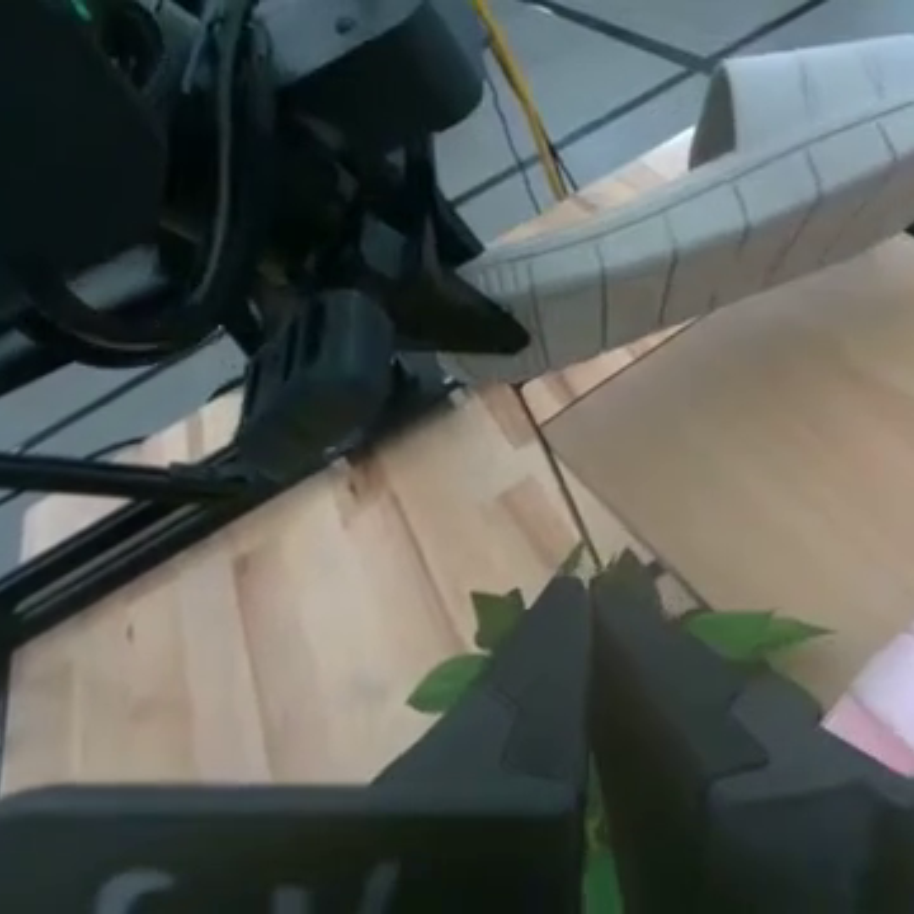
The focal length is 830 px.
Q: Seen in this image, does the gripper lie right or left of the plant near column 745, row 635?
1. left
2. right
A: 1
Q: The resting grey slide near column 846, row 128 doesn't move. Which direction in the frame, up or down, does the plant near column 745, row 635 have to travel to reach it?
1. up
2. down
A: 1
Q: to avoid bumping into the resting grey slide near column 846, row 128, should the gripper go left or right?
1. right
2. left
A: 2
